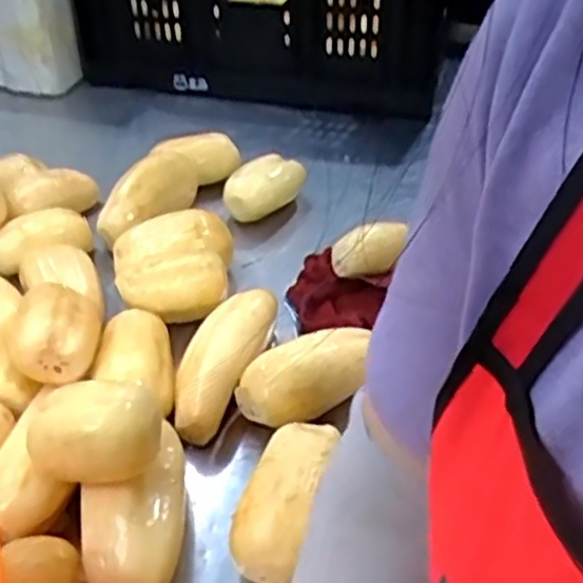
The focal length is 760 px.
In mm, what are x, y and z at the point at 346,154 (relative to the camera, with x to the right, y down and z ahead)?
(86, -214, 1182)

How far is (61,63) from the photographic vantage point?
1.305 metres

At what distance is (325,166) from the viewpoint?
114.3cm

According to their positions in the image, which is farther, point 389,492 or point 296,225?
point 296,225

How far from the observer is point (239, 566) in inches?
22.38

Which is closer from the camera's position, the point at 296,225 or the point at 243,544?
the point at 243,544

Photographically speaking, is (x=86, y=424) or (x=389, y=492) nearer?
(x=389, y=492)

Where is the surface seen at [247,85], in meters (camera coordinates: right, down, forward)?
(-0.077, -0.356, 1.311)

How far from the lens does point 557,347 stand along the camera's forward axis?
240 millimetres

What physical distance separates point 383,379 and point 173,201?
26.00 inches

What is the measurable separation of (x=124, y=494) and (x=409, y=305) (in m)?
0.323

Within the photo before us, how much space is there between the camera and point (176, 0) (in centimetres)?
128.4

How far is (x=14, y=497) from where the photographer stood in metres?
0.575

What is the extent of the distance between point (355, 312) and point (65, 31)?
80.3 cm

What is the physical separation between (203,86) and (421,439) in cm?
109.0

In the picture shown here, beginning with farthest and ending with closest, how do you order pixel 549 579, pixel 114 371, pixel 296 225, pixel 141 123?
pixel 141 123, pixel 296 225, pixel 114 371, pixel 549 579

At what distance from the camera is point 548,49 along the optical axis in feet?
0.817

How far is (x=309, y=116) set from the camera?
4.076ft

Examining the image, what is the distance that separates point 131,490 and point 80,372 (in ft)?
0.507

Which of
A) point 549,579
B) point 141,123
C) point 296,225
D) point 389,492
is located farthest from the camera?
point 141,123

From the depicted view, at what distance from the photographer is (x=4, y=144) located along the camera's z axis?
1.380 metres

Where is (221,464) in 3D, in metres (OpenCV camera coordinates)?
(-0.062, 0.155, 0.682)

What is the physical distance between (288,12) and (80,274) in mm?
587
